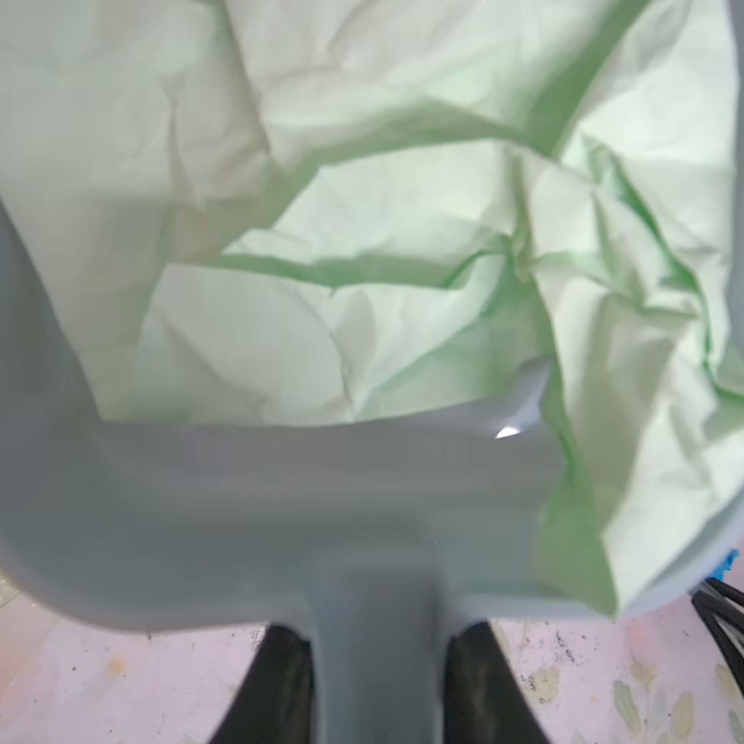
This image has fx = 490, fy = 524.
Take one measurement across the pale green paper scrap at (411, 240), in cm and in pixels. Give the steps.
Actual span ≈ 10.9 cm
Opposite edges: (45, 286), (732, 200)
Span in pixels = √((732 − 45)² + (286 − 200)²) = 692 px
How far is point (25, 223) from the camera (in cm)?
7.8
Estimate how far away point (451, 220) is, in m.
0.070
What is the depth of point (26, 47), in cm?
7.2
